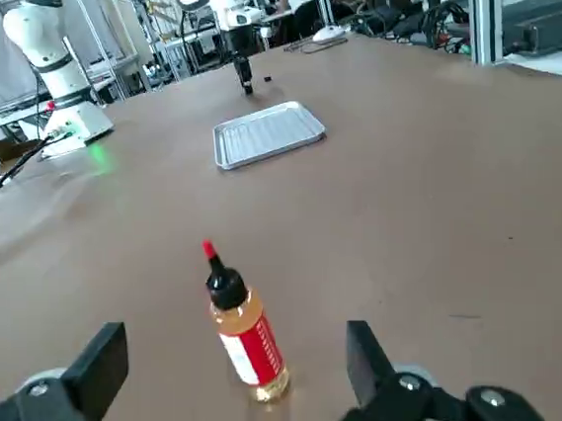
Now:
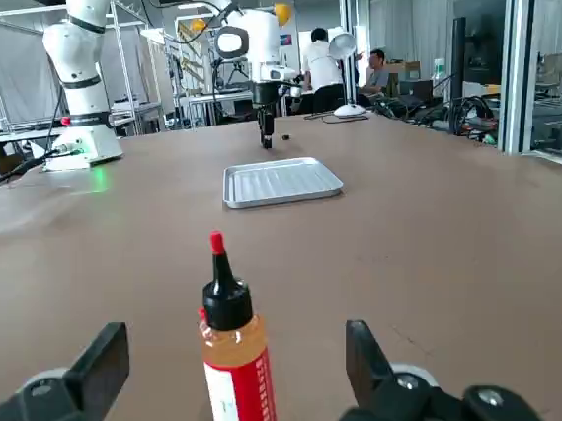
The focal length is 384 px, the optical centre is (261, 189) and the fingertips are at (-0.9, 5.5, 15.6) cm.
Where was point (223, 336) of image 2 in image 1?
[229, 313]
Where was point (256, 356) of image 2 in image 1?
[255, 320]
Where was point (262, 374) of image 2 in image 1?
[262, 332]
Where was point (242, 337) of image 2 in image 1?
[243, 310]
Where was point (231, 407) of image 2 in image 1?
[244, 359]
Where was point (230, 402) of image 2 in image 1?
[243, 356]
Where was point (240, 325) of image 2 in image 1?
[240, 302]
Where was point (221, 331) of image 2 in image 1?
[227, 309]
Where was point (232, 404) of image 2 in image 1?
[245, 357]
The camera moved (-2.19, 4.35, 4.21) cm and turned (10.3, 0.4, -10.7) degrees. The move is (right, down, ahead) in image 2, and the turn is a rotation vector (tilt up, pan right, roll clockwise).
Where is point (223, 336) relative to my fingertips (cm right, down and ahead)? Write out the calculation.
Same point in image 1: (229, 313)
Lens distortion: small
Corrected for the turn = (229, 313) rotated by (-10.3, -0.4, 10.7) degrees = (193, 385)
Parallax in y = 385 - 336 = 49 px
Pixels from centre = 385 - 189 = 196 px
Depth = (focal length * move down - pixels from centre * move ahead) / parallax = (384 * 4.35 - 196 * 4.21) / 49 = (1670.4 - 825.16) / 49 = 845.24 / 49 = 17.2 cm
Right of the camera = (x - centre x) * depth / focal length = (223 - 261) * 17.2 / 384 = -1.7 cm
Down from the camera = (y - centre y) * depth / focal length = (336 - 189) * 17.2 / 384 = 6.6 cm
Offset = (right, down, depth) - fingertips = (-1.7, 6.6, 17.2) - (-0.9, 5.5, 15.6) = (-0.8, 1.1, 1.6) cm
Between the fingers? maybe
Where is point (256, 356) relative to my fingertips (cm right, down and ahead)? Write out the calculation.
Same point in image 1: (255, 320)
Lens distortion: small
Corrected for the turn = (255, 320) rotated by (-10.3, -0.4, 10.7) degrees = (219, 399)
Parallax in y = 399 - 356 = 43 px
Pixels from centre = 399 - 189 = 210 px
Depth = (focal length * move down - pixels from centre * move ahead) / parallax = (384 * 4.35 - 210 * 4.21) / 43 = (1670.4 - 884.1) / 43 = 786.3 / 43 = 18.3 cm
Right of the camera = (x - centre x) * depth / focal length = (256 - 261) * 18.3 / 384 = -0.2 cm
Down from the camera = (y - centre y) * depth / focal length = (356 - 189) * 18.3 / 384 = 8.0 cm
Offset = (right, down, depth) - fingertips = (-0.2, 8.0, 18.3) - (-0.9, 5.5, 15.6) = (0.7, 2.5, 2.7) cm
Between the fingers? no
